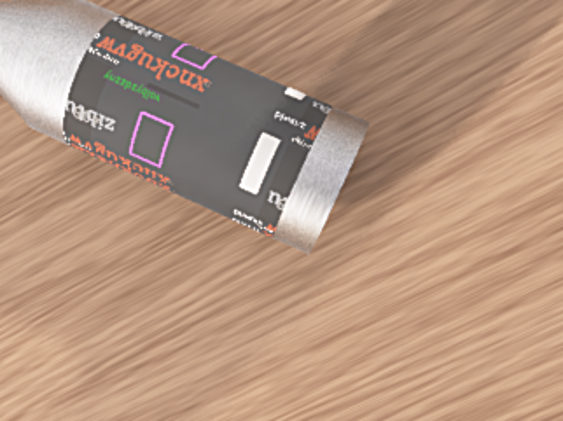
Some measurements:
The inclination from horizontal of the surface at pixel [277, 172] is 4°.
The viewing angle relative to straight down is 6°.
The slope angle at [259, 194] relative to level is 27°.
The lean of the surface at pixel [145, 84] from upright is 74°.
